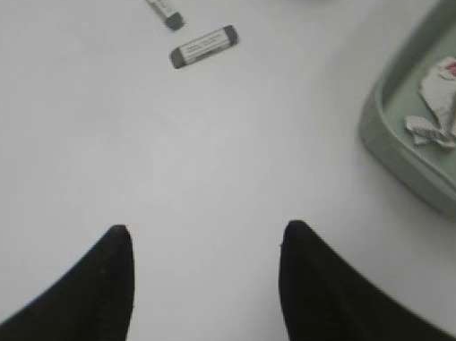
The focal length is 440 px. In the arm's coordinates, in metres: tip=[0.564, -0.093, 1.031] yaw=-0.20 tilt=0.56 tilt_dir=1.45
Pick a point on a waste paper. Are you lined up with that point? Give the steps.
Waste paper: pixel (446, 102)
Where the gripper would land: (219, 231)
Offset right in the image ≈ 0.196 m
Offset up in the image ≈ 0.108 m
Image right, in the arm's axes = (cos(yaw), sin(yaw)) = (cos(-0.20), sin(-0.20)) = (0.980, -0.199)
Image up, in the arm's axes = (-sin(yaw), cos(yaw)) = (0.199, 0.980)
Move = offset right * image right + offset up * image up = 0.196 * (0.980, -0.199) + 0.108 * (0.199, 0.980) = (0.214, 0.067) m
Target = tip + move = (0.564, -0.093) + (0.214, 0.067) = (0.778, -0.026) m
Length of the move = sqrt(0.214^2 + 0.067^2) = 0.224 m
Lined up (within 0.02 m)? 0.224 >= 0.02, so no
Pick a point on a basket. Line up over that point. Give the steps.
Basket: pixel (407, 162)
Where the gripper would land: (219, 231)
Offset right in the image ≈ 0.135 m
Offset up in the image ≈ 0.049 m
Image right, in the arm's axes = (cos(yaw), sin(yaw)) = (cos(-0.20), sin(-0.20)) = (0.980, -0.199)
Image up, in the arm's axes = (-sin(yaw), cos(yaw)) = (0.199, 0.980)
Move = offset right * image right + offset up * image up = 0.135 * (0.980, -0.199) + 0.049 * (0.199, 0.980) = (0.142, 0.021) m
Target = tip + move = (0.564, -0.093) + (0.142, 0.021) = (0.706, -0.072) m
Length of the move = sqrt(0.142^2 + 0.021^2) = 0.144 m
Already lined up (within 0.02 m)? 0.144 >= 0.02, so no
